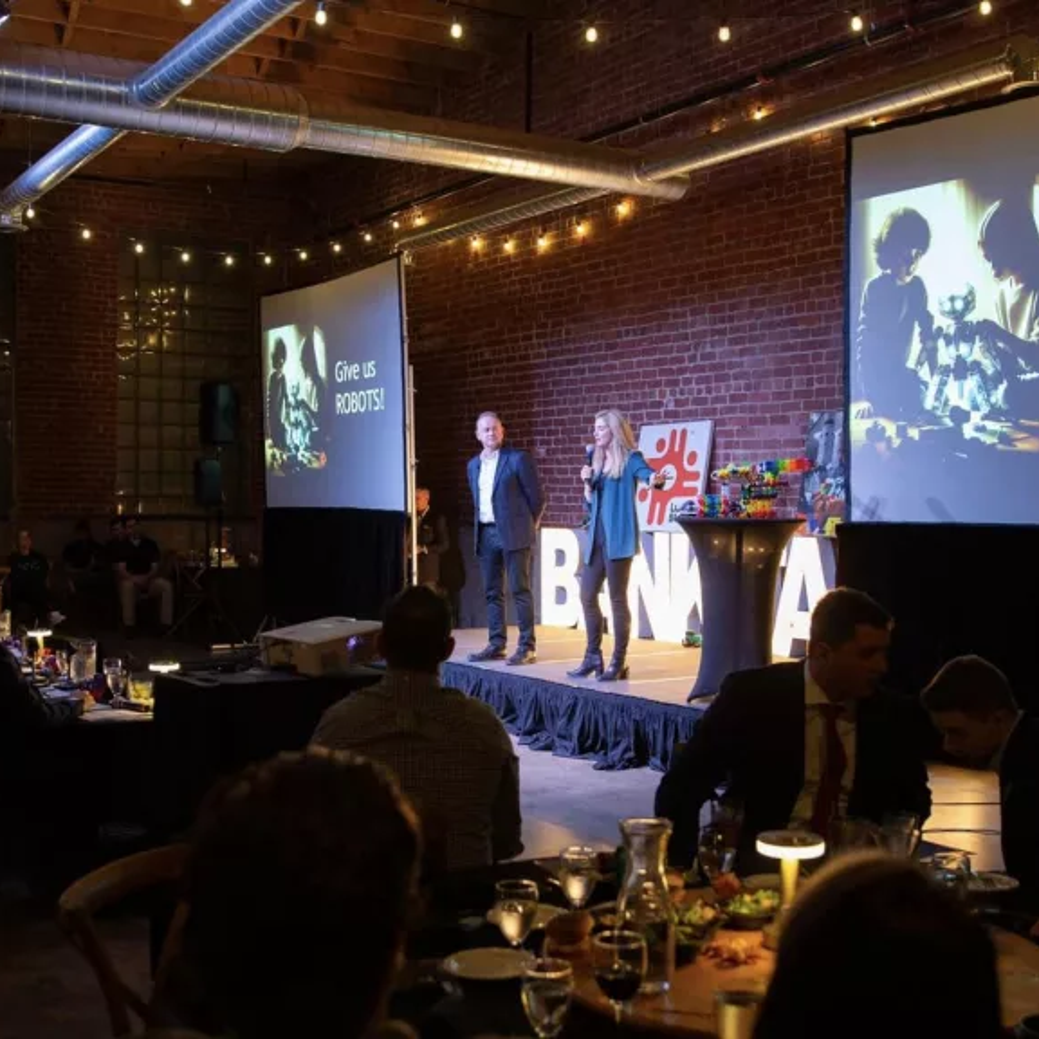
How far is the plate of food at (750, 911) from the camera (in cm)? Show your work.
Edge pixels: (720, 911), (779, 906)
Actual size ≈ 9.9 cm
Size in pixels = √((779 - 720)² + (911 - 906)²) = 59 px
Focal length ≈ 1340 px
Distance from the camera = focal length × actual size / size in pixels = 1340 × 9.9 / 59 = 224.8 cm
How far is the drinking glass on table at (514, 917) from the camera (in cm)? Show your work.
Edge pixels: (523, 878), (511, 946)
Actual size ≈ 10.7 cm
Size in pixels = √((523 - 511)² + (946 - 878)²) = 69 px
Distance from the camera = focal length × actual size / size in pixels = 1340 × 10.7 / 69 = 207.8 cm
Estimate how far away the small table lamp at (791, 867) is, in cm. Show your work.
Edge pixels: (757, 836), (773, 947)
Actual size ≈ 19.0 cm
Size in pixels = √((773 - 757)² + (947 - 836)²) = 112 px
Distance from the camera = focal length × actual size / size in pixels = 1340 × 19.0 / 112 = 227.3 cm
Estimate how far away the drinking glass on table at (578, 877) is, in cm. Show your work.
Edge pixels: (577, 845), (577, 909)
Actual size ≈ 10.8 cm
Size in pixels = 909 - 845 = 64 px
Distance from the camera = focal length × actual size / size in pixels = 1340 × 10.8 / 64 = 226.1 cm
